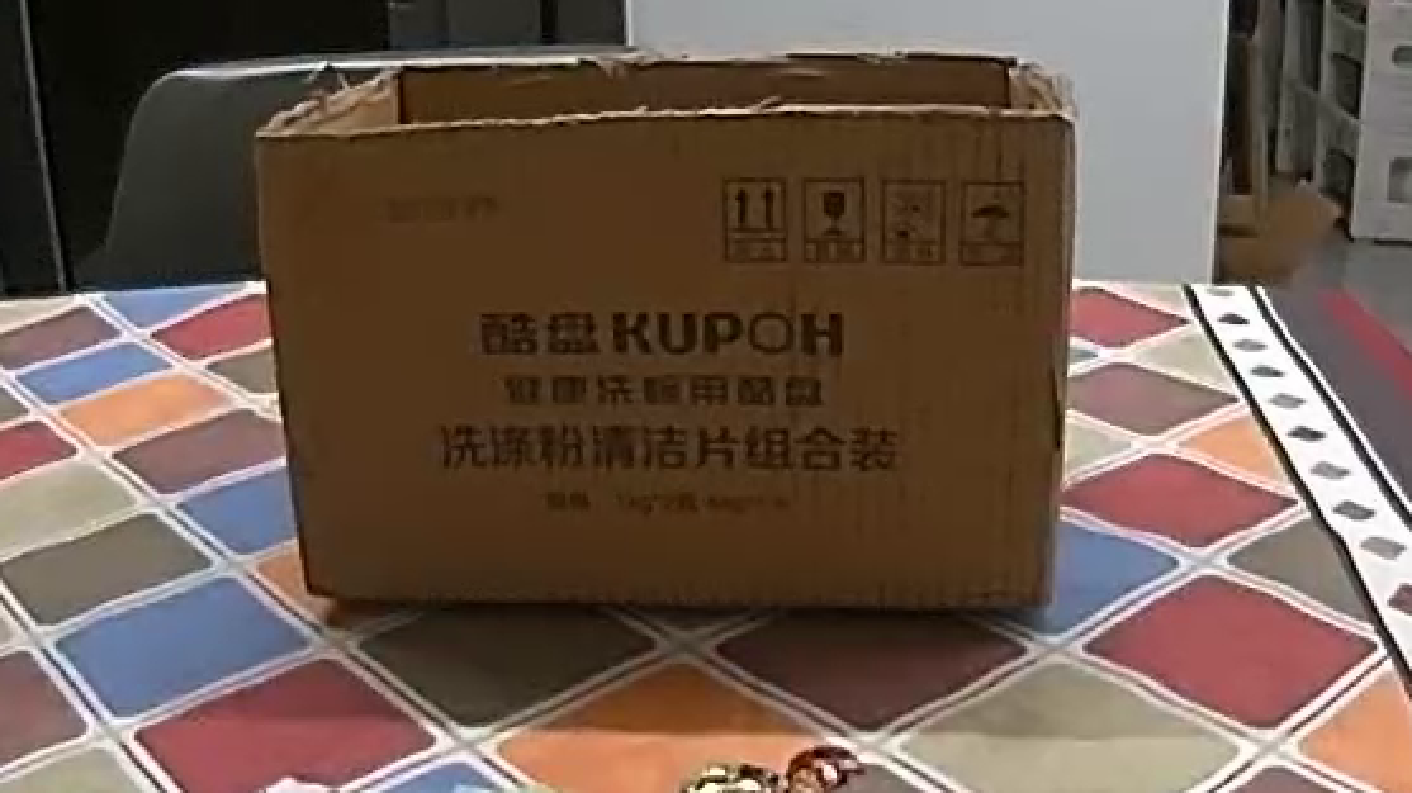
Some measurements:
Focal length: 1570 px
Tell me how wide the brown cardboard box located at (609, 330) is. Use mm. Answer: Approximately 226 mm.
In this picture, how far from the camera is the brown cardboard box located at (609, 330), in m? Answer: Approximately 0.427 m.
